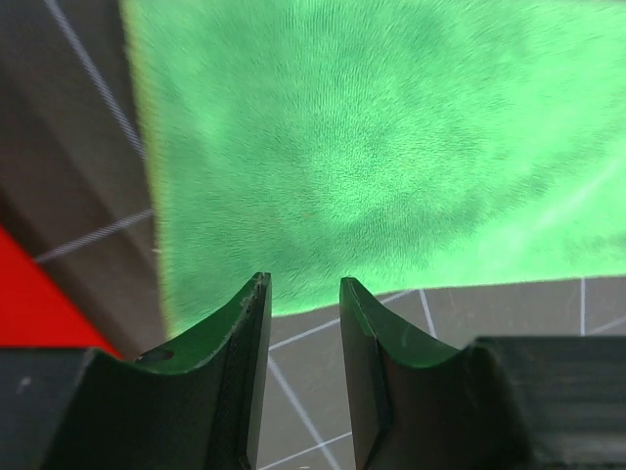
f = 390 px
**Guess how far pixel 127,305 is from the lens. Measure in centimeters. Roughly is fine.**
21 cm

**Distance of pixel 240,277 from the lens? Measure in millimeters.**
194 mm

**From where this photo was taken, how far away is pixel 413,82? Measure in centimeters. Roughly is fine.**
17 cm

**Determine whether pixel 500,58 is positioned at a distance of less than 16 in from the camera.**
Yes

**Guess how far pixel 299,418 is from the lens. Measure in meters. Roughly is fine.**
0.27 m

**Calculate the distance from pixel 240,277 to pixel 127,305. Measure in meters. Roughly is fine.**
0.07 m

